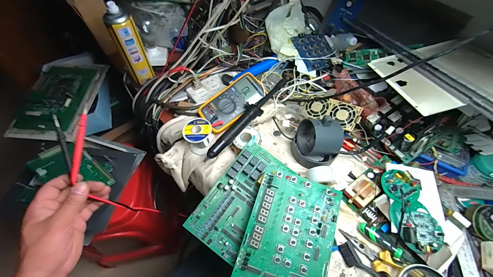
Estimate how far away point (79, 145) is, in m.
0.33
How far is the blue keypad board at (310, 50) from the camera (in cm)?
63.6
